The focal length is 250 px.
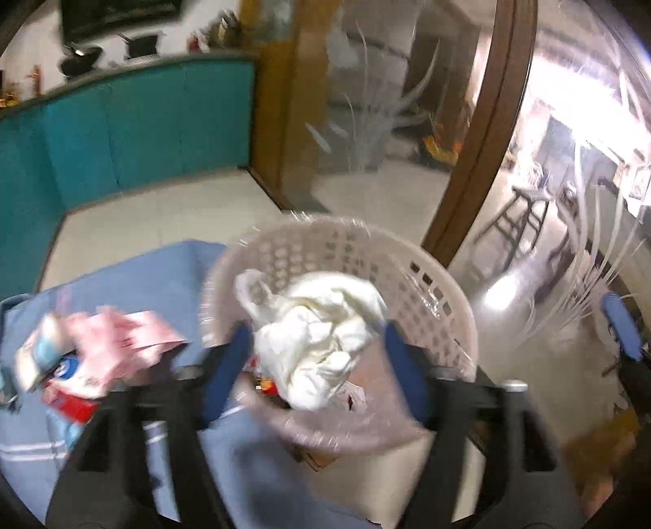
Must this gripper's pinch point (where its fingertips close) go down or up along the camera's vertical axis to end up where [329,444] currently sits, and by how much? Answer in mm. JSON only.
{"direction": "down", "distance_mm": 83}

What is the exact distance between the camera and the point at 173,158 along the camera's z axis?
3.895 ft

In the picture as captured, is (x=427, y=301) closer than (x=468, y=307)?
No

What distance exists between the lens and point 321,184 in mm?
907

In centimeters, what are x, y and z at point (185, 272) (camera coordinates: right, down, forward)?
(-16.4, 1.3, 28.5)

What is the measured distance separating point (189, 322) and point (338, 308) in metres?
0.186

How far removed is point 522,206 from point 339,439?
0.516 meters

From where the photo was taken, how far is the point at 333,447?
0.129 metres

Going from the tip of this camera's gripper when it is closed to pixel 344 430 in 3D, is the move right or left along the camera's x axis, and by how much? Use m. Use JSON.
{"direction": "right", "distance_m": 0.020}

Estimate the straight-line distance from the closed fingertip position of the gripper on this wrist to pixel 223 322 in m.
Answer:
0.105

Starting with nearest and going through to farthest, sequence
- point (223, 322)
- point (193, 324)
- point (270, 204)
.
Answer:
point (223, 322) < point (193, 324) < point (270, 204)

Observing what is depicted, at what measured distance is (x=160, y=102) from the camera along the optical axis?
928 mm

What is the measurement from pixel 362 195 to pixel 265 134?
800 mm

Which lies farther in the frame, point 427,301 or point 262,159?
point 262,159

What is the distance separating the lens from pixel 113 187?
1.052 metres

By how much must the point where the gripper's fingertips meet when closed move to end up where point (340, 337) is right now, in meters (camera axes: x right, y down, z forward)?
(0.013, 0.002, -0.012)

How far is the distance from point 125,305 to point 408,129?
657 mm

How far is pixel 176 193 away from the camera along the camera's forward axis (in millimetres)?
1231

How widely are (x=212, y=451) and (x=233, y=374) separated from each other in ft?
0.436

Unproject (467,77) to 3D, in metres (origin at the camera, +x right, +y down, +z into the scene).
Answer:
(0.314, -0.383, 0.337)

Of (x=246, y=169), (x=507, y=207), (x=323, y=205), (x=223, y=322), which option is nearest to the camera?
(x=223, y=322)

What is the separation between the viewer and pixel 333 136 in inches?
30.19

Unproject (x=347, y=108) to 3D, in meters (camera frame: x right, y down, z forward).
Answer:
(0.099, -0.479, 0.668)

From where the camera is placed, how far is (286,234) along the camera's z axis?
306mm

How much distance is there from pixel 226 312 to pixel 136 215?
121.5cm

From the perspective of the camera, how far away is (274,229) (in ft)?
0.955

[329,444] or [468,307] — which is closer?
[329,444]
